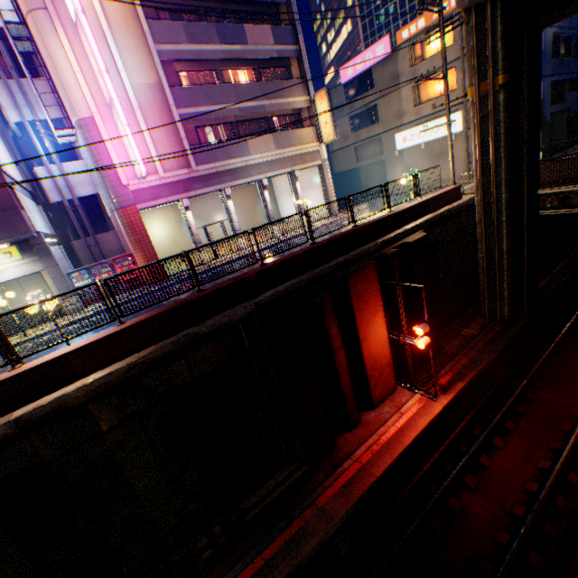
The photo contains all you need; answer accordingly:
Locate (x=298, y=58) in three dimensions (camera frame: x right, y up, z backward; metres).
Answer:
(0.67, 16.37, -20.50)

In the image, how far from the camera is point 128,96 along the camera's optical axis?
15305mm

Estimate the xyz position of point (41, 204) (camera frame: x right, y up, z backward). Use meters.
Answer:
(-16.25, 5.56, -19.02)

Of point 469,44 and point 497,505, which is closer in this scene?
point 497,505

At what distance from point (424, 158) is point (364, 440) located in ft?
83.4

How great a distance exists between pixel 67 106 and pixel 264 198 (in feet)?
38.1

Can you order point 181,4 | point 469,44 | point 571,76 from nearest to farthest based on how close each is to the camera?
point 469,44
point 181,4
point 571,76

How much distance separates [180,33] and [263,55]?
531 centimetres

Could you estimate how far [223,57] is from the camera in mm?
17625

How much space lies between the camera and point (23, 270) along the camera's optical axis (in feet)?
46.0

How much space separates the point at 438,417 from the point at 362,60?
1221 inches

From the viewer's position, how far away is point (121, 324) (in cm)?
770

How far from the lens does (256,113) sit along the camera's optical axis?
63.1 feet

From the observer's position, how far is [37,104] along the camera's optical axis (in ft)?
56.2

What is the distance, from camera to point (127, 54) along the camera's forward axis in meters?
15.2

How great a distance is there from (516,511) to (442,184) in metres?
23.8

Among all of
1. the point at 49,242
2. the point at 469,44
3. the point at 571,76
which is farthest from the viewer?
the point at 571,76

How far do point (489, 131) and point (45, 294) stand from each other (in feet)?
79.9

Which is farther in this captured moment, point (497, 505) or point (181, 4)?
point (181, 4)

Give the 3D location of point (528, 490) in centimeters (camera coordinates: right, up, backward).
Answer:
(743, -625, -895)

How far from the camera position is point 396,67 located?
25.3 meters

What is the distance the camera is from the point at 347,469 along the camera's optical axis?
9867 mm

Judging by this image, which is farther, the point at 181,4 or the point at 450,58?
the point at 450,58
